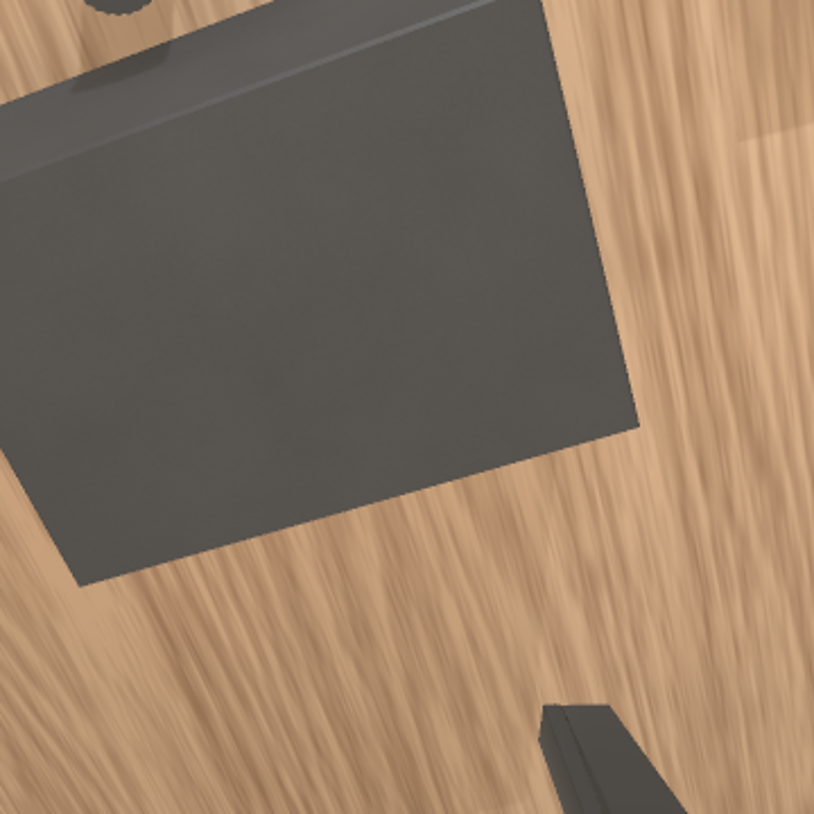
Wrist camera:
claw tip to the box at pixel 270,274 distance: 114 millimetres
pixel 758,132 L/R of the fingertips: Right
distance camera to pixel 758,132: 283 millimetres
